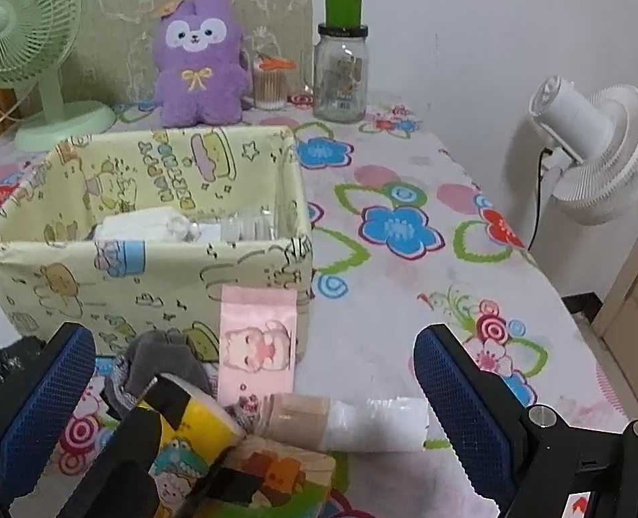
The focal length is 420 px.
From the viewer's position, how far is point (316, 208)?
408mm

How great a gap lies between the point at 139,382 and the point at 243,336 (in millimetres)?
61

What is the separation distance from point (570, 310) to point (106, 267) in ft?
4.922

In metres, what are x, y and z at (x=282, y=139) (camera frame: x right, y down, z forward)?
(-0.028, -0.095, 0.318)

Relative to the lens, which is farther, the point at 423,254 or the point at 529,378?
the point at 423,254

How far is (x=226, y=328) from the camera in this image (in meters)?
0.213

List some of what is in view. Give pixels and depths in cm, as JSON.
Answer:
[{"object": "beige-and-white roll", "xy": [345, 422], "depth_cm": 20.8}, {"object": "pink packet", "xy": [261, 338], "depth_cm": 21.5}, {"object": "pale yellow cartoon-print fabric box", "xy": [96, 284], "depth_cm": 20.1}, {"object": "purple plush", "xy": [198, 60], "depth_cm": 51.8}, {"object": "yellow cartoon packet", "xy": [190, 432], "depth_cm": 17.0}, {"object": "grey sock", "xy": [163, 358], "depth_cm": 20.5}]

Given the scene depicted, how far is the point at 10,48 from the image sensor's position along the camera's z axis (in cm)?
35.9

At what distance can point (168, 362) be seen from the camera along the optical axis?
20.5 centimetres

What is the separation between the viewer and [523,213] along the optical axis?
3.109 feet

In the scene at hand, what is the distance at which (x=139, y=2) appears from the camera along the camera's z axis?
1.771 ft

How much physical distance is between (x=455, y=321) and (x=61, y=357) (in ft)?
0.897

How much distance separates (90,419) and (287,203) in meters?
0.185

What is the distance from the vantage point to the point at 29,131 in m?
0.501

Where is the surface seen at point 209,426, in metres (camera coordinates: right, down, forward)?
(-0.046, 0.077, 0.173)

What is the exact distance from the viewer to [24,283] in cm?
19.5

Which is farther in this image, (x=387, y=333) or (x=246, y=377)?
(x=387, y=333)

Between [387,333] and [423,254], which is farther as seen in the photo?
[423,254]
